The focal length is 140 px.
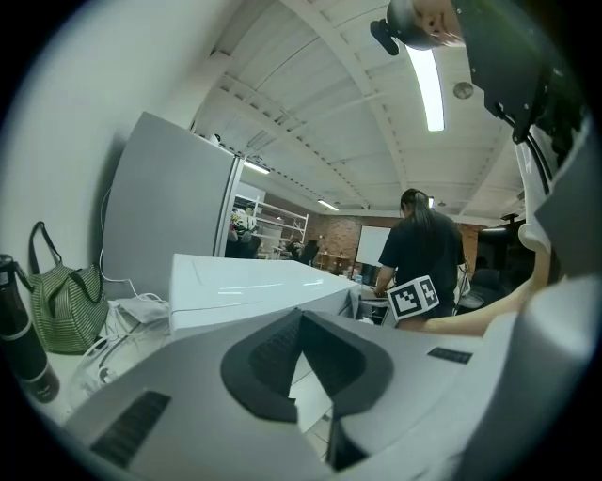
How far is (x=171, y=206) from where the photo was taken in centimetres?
49.5

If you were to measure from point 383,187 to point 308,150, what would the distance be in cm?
256.7

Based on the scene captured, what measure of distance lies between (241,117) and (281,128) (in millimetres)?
814

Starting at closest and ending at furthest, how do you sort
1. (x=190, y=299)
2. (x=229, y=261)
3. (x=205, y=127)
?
(x=190, y=299) < (x=229, y=261) < (x=205, y=127)

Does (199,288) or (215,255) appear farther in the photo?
(215,255)

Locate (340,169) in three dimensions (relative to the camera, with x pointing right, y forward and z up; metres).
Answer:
(1.106, 3.535, 1.780)

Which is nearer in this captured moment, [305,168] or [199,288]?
[199,288]

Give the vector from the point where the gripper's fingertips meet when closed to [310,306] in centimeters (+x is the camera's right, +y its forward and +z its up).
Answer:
(1.2, 13.6, -8.0)

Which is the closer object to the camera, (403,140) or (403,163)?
(403,140)

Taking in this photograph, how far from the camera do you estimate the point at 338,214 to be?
565.7 cm

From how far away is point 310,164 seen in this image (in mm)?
3565

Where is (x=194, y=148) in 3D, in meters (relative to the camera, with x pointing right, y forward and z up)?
(-0.500, 0.515, 0.411)

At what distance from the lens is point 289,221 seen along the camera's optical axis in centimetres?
535.4

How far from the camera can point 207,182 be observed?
1.996ft

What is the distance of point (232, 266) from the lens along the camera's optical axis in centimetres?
35.1

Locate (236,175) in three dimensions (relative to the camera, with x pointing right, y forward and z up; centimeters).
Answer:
(-35.6, 72.4, 34.0)

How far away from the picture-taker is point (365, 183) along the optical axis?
396.0cm

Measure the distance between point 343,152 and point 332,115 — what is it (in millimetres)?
1051

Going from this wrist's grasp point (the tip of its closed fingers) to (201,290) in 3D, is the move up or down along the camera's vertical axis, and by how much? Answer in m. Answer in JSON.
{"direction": "down", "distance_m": 0.033}

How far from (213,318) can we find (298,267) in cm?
40.3

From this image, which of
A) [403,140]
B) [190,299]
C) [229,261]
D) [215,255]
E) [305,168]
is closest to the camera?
[190,299]

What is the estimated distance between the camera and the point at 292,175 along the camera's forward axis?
446.8 centimetres

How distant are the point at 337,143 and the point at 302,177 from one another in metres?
2.067

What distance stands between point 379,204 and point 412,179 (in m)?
2.191

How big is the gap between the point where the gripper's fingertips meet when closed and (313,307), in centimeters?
16.7

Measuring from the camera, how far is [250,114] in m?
1.897

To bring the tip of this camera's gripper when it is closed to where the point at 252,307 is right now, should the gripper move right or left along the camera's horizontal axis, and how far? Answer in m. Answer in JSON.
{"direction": "left", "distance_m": 0.075}
